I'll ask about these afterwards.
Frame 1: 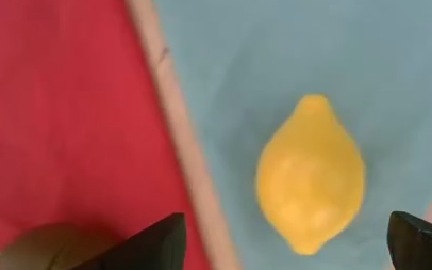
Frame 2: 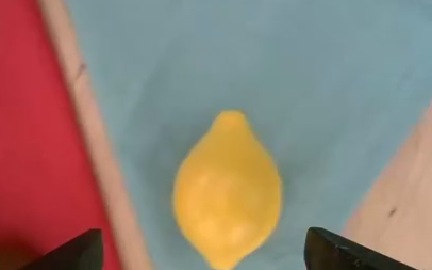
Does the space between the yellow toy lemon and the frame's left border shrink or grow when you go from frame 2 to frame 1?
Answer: grow
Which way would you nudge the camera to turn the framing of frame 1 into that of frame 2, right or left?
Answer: right
